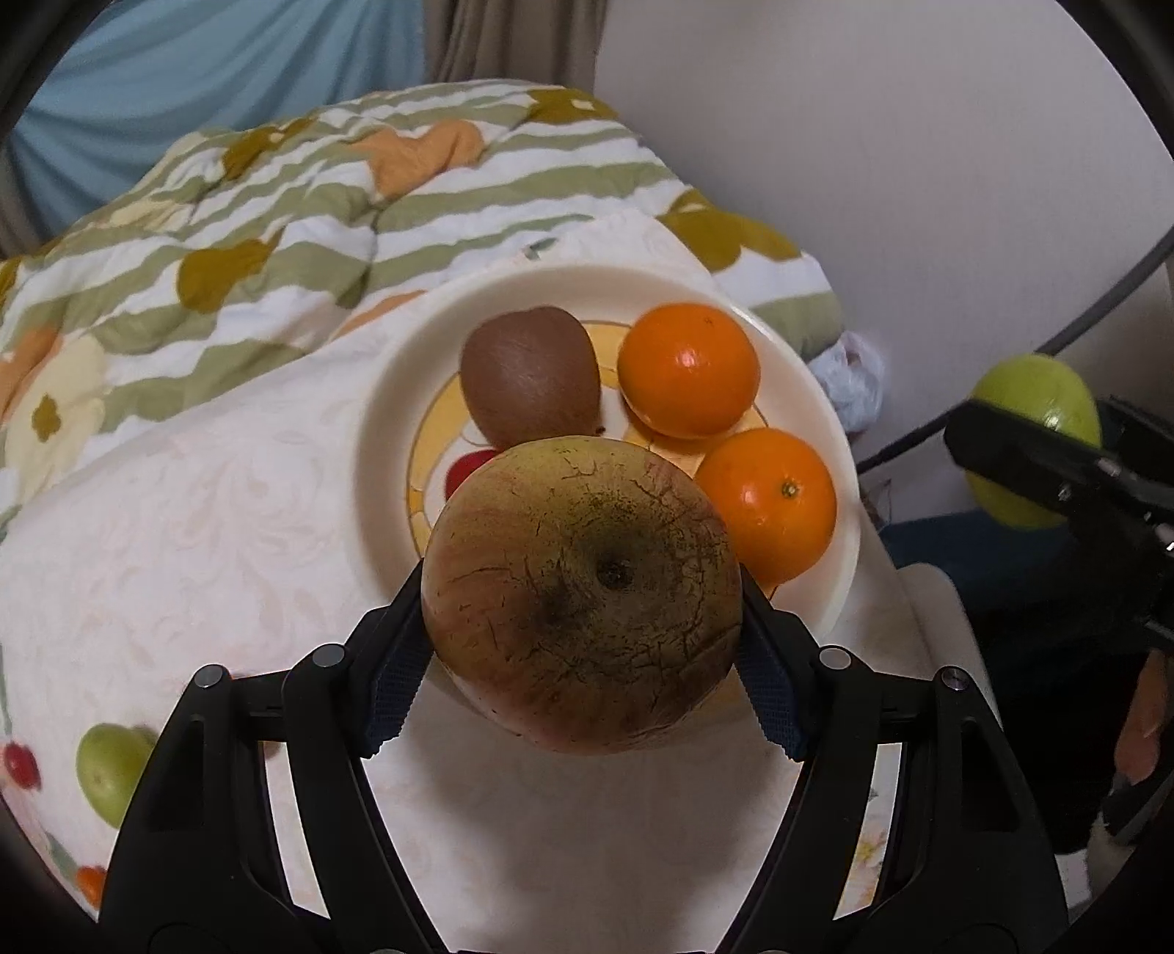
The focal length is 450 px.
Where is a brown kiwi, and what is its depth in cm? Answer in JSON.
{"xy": [530, 379], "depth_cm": 15.5}
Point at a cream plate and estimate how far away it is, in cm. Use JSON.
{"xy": [821, 412], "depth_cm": 18.1}
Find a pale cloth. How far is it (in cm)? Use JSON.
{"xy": [220, 529], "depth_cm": 15.0}
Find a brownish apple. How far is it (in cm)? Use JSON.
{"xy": [580, 595], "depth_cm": 7.2}
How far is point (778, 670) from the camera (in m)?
0.072
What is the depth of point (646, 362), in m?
0.166
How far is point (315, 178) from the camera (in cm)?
47.9
